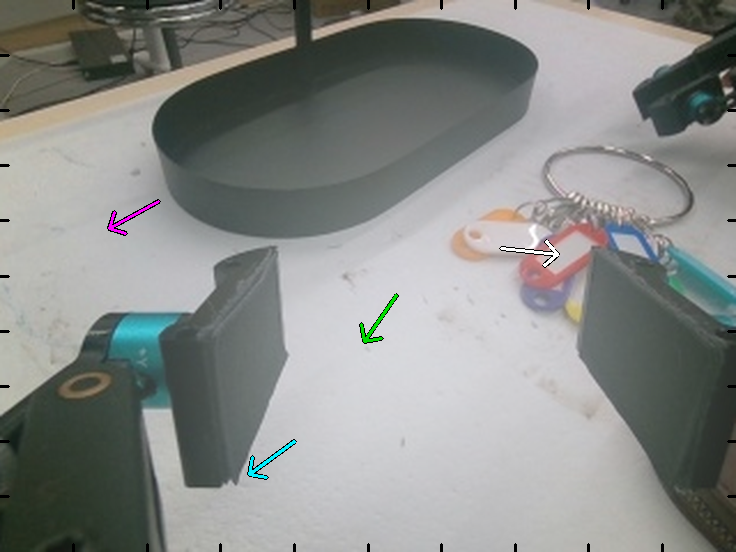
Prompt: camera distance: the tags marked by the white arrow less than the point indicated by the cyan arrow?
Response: no

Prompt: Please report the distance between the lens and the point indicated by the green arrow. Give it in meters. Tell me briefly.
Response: Roughly 0.212 meters from the viewpoint.

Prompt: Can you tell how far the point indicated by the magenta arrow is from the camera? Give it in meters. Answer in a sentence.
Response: It's about 0.266 meters away.

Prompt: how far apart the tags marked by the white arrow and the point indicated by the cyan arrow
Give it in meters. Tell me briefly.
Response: Best guess: 0.168 meters.

